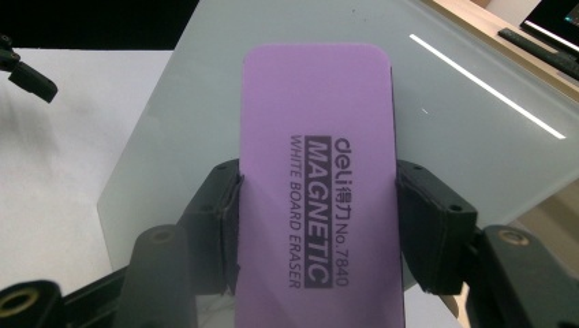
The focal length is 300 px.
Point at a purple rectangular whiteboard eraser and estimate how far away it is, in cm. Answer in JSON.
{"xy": [320, 278], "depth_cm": 8.8}
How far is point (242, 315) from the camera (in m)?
0.088
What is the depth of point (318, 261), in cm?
8.8
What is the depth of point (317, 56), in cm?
9.6
